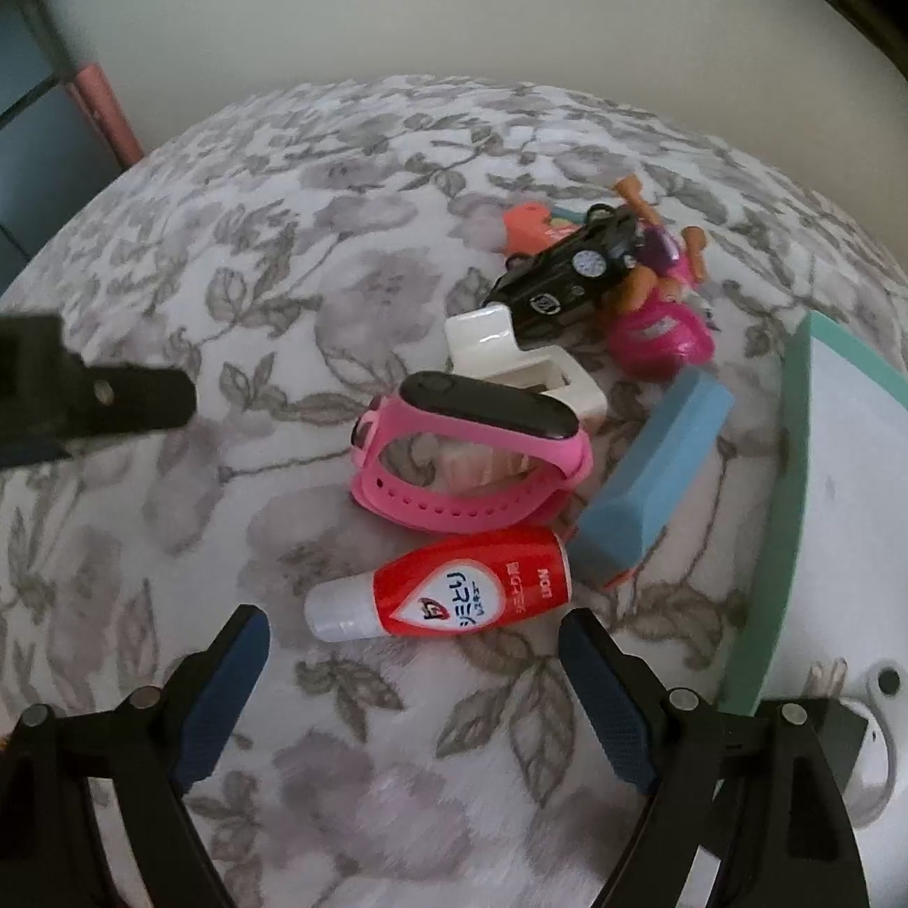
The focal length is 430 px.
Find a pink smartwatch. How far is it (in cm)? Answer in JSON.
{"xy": [462, 408], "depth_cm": 9.6}
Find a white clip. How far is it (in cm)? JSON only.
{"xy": [485, 351], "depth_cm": 13.0}
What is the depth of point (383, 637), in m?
0.125
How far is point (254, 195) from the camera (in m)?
0.250
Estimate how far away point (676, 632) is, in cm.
10.8
